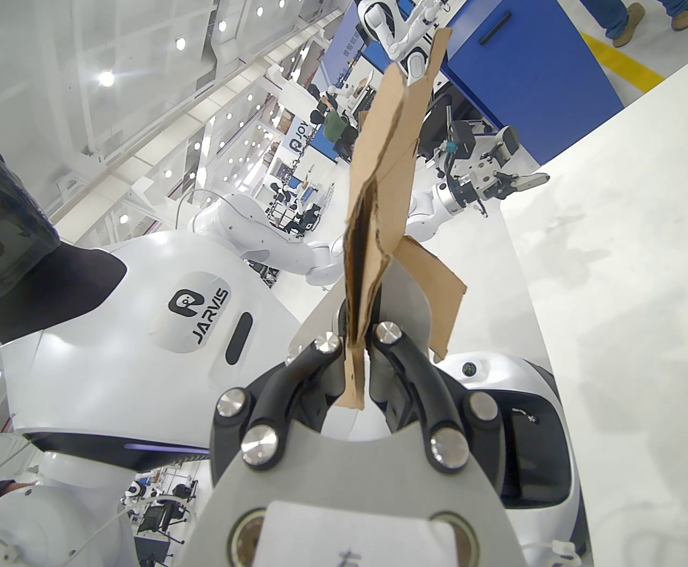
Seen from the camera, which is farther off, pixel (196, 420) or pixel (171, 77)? pixel (171, 77)
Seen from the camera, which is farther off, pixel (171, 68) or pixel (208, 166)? pixel (208, 166)
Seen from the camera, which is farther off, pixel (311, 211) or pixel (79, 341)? pixel (311, 211)
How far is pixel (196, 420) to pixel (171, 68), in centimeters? 590
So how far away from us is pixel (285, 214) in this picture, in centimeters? 567
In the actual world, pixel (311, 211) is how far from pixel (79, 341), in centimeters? 545
